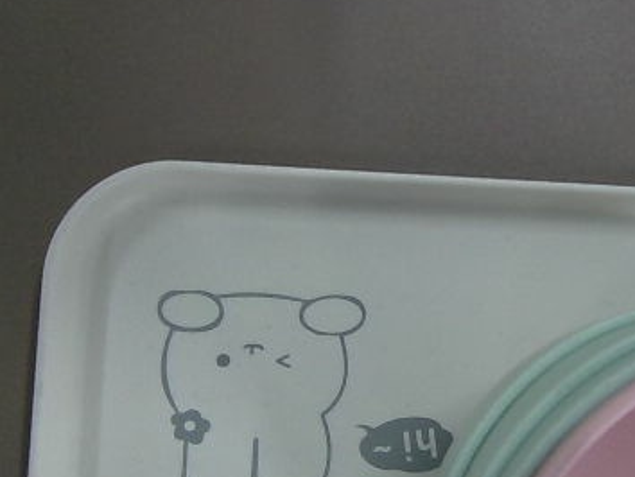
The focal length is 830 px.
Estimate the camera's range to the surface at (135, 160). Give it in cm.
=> Close to 25.3 centimetres.
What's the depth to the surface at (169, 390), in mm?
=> The surface at (169, 390) sits about 245 millimetres away.
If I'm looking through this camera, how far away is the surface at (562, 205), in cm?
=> About 24.9 centimetres from the camera.
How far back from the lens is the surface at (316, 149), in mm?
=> Maybe 254 millimetres.
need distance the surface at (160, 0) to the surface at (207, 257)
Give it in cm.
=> Estimated: 7.8 centimetres.
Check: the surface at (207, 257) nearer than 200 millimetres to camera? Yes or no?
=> No
